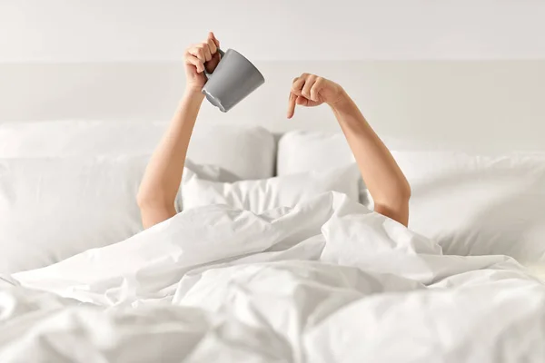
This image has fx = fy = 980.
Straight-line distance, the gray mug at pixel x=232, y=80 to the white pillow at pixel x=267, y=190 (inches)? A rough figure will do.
Roughly 17 in in a straight line.
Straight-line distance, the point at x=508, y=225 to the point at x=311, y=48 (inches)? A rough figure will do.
Roughly 30 in in a straight line.
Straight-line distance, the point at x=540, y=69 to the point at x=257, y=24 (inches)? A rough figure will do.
Roughly 28 in in a straight line.
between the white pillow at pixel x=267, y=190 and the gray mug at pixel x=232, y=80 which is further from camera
The white pillow, I'd say.
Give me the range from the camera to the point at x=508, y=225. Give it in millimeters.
2021 mm.
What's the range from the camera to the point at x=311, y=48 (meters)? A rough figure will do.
Around 2.50 m.
